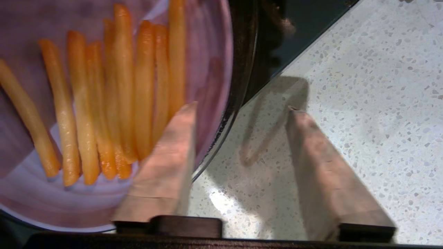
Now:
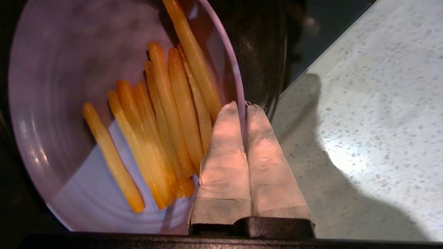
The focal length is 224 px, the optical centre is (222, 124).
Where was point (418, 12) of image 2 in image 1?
[390, 21]
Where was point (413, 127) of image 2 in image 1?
[381, 136]
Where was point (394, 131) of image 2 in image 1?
[363, 139]
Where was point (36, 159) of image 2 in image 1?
out of view
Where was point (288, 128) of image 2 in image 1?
[259, 131]
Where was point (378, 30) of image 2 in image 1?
[353, 36]
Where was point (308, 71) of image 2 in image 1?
[282, 74]
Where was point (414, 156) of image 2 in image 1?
[380, 165]
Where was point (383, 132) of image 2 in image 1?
[353, 140]
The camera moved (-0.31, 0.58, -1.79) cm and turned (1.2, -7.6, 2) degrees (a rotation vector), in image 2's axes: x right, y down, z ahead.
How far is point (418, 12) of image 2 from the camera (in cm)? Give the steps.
Match in image 1: (390, 21)
Lens distortion: small
Without the rotation = (390, 21) rotated by (-1.2, 7.6, -2) degrees = (435, 8)
Disparity in x = 435 − 418 = 17 px
Pixels from centre = 435 − 222 = 213 px
Depth = (focal length × move right − pixels from centre × move ahead) / disparity = (224 × (-0.31) − 213 × (-1.79)) / 17 = (-69.44 − (-381.27)) / 17 = 311.83 / 17 = 18.3 cm
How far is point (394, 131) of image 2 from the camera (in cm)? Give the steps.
Match in image 1: (363, 139)
Lens distortion: small
Without the rotation = (363, 139) rotated by (-1.2, 7.6, -2) degrees = (409, 139)
Disparity in x = 409 − 394 = 15 px
Pixels from centre = 409 − 222 = 187 px
Depth = (focal length × move right − pixels from centre × move ahead) / disparity = (224 × (-0.31) − 187 × (-1.79)) / 15 = (-69.44 − (-334.73)) / 15 = 265.29 / 15 = 17.7 cm
